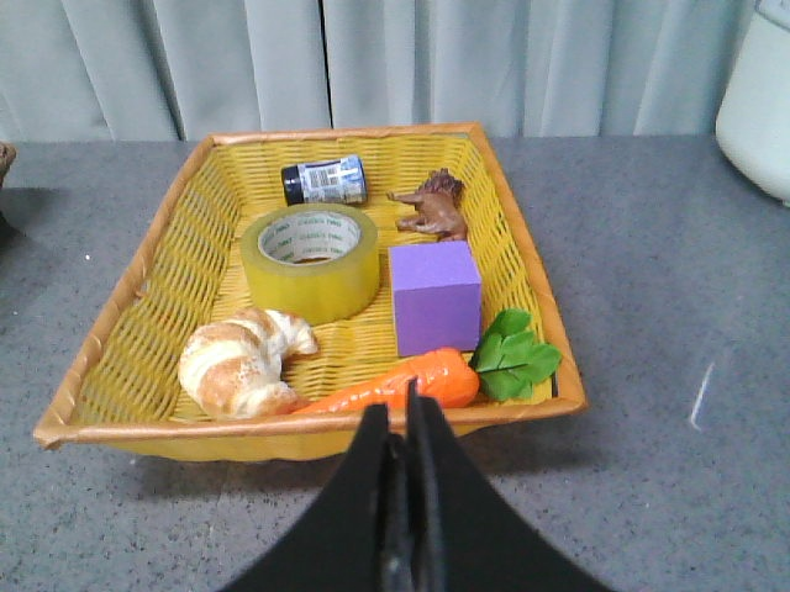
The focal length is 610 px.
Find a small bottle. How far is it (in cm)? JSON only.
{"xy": [324, 180], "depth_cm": 58.5}
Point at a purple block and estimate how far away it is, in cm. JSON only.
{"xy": [435, 296], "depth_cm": 41.1}
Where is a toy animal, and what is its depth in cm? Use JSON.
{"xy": [428, 206], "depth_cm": 56.3}
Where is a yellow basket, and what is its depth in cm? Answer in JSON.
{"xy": [124, 345], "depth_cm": 39.6}
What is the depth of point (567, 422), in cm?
40.7
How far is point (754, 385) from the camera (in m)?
0.43
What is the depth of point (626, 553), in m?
0.34
